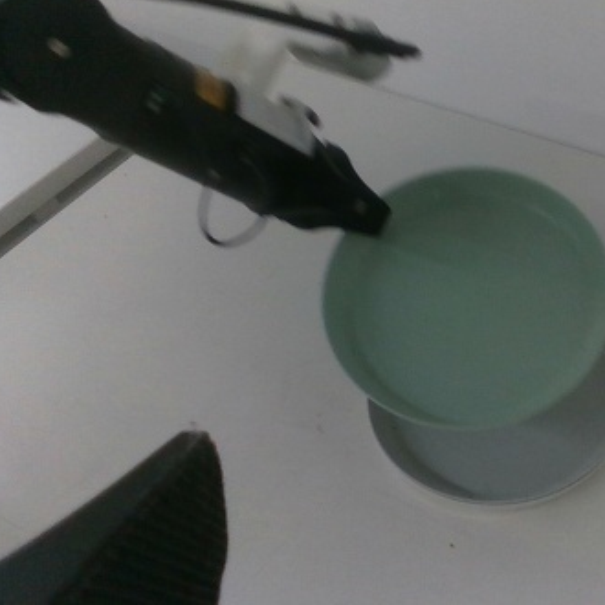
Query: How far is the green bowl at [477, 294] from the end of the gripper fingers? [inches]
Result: I'd put it at 15.6 in.
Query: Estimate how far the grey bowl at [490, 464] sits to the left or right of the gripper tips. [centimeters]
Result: About 3.4 cm to the right, I think.
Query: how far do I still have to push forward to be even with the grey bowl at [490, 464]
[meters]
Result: Close to 0.372 m.
